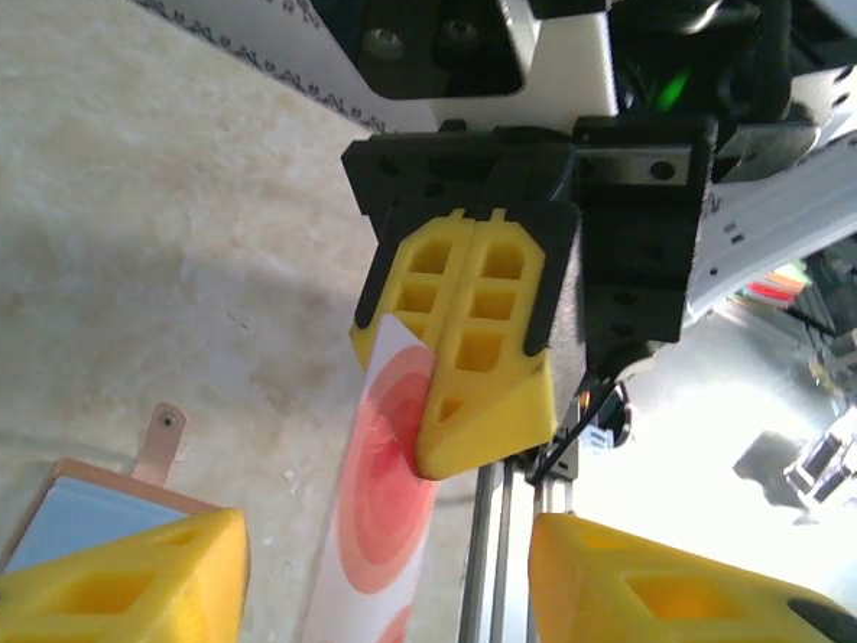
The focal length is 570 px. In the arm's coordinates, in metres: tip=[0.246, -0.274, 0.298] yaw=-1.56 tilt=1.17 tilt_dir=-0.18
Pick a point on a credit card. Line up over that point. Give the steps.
Credit card: at (388, 487)
Going straight down, the gripper lands at: (345, 572)
Error right in the picture ≈ 0.008 m
Error up in the picture ≈ 0.019 m
Picture right, in the arm's axes = (cos(yaw), sin(yaw)) = (cos(-1.56), sin(-1.56)) = (0.011, -1.000)
Picture up, in the arm's axes = (-sin(yaw), cos(yaw)) = (1.000, 0.011)
Move = error right * picture right + error up * picture up = 0.008 * (0.011, -1.000) + 0.019 * (1.000, 0.011) = (0.019, -0.008) m
Goal = tip + move = (0.246, -0.274) + (0.019, -0.008) = (0.265, -0.282) m
Distance to move = sqrt(0.019^2 + (-0.008)^2) = 0.021 m
Lined up before the move (within 0.02 m)? 0.021 >= 0.02, so no
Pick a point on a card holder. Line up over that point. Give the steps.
Card holder: at (84, 494)
Going straight down, the gripper lands at: (345, 572)
Error right in the picture ≈ -0.071 m
Error up in the picture ≈ 0.098 m
Picture right, in the arm's axes = (cos(yaw), sin(yaw)) = (cos(-1.56), sin(-1.56)) = (0.011, -1.000)
Picture up, in the arm's axes = (-sin(yaw), cos(yaw)) = (1.000, 0.011)
Move = error right * picture right + error up * picture up = -0.071 * (0.011, -1.000) + 0.098 * (1.000, 0.011) = (0.097, 0.072) m
Goal = tip + move = (0.246, -0.274) + (0.097, 0.072) = (0.343, -0.202) m
Distance to move = sqrt(0.097^2 + 0.072^2) = 0.121 m
Lined up before the move (within 0.02 m)? 0.121 >= 0.02, so no
